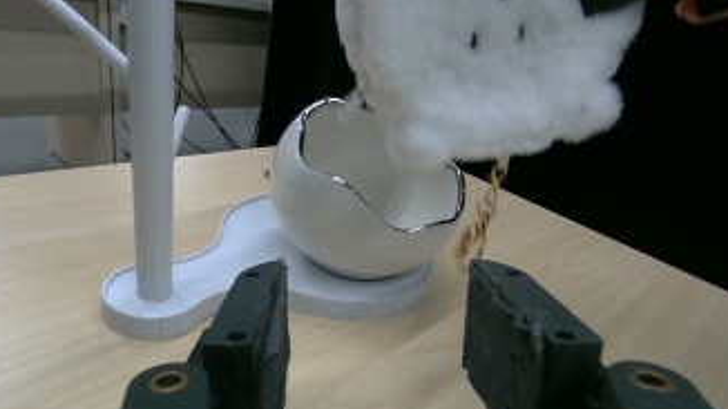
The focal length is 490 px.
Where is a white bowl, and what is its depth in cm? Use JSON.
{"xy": [367, 213], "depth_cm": 28.2}
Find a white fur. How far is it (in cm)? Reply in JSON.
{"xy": [470, 103], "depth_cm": 21.5}
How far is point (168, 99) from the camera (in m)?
0.225
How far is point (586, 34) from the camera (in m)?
0.222
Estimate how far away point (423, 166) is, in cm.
21.5
